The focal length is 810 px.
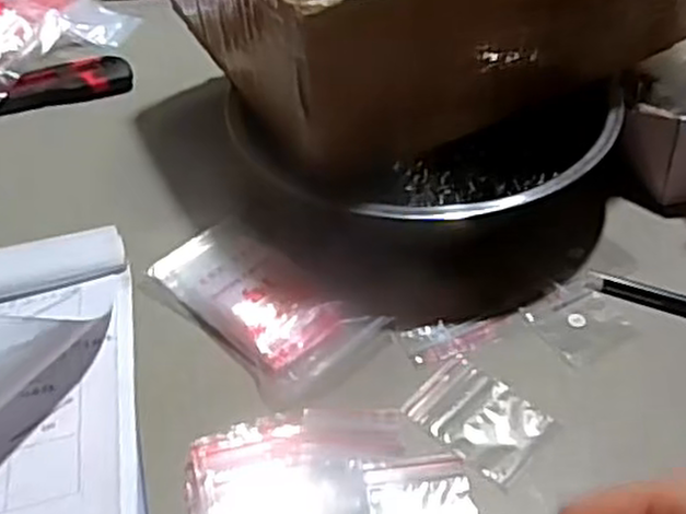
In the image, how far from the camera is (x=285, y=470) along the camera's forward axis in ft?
1.317

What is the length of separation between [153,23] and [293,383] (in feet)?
1.446

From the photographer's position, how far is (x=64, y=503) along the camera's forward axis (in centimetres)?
39.7

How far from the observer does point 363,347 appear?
455mm

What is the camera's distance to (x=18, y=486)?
0.407 metres

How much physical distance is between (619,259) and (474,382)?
0.427 ft

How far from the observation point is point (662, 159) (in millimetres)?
507

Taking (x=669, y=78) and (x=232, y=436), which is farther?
(x=669, y=78)

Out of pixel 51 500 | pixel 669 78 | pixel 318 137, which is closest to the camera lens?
pixel 51 500

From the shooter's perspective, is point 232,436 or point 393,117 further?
point 393,117

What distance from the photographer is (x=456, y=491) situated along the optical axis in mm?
397

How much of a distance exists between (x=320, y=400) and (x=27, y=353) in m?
0.145

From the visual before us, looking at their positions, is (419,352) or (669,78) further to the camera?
(669,78)

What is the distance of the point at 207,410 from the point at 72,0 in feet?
1.541

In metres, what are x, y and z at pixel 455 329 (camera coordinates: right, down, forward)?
(0.065, 0.040, 0.461)

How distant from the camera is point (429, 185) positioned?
0.519m

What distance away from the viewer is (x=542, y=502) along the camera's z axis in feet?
1.269

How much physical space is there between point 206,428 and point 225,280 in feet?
0.285

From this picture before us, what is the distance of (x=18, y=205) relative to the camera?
56.8cm

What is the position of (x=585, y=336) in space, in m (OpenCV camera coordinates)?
(0.139, 0.044, 0.456)

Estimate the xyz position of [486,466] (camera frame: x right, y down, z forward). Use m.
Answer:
(0.072, 0.102, 0.404)

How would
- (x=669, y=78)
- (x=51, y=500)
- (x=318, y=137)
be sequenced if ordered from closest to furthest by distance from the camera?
(x=51, y=500) → (x=318, y=137) → (x=669, y=78)

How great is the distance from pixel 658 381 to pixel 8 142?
19.14 inches
